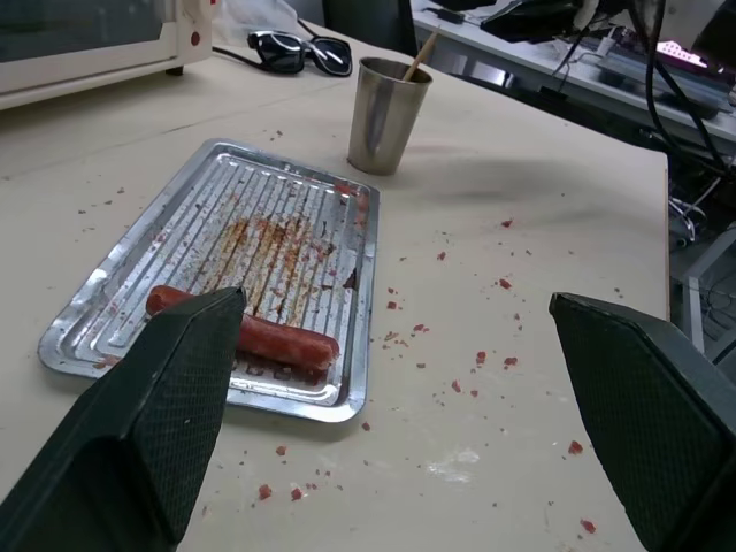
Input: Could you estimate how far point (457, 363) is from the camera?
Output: 22.9 centimeters
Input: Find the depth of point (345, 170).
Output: 38.8 centimeters
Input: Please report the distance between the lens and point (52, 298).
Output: 21.4 centimeters
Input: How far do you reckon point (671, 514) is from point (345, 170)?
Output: 35.2 centimeters
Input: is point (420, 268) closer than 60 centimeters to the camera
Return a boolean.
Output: true
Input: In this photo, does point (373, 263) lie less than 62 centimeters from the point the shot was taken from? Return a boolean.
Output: true
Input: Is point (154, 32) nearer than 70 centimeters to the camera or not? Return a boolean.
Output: true
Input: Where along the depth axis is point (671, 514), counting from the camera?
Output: 6.5 centimeters
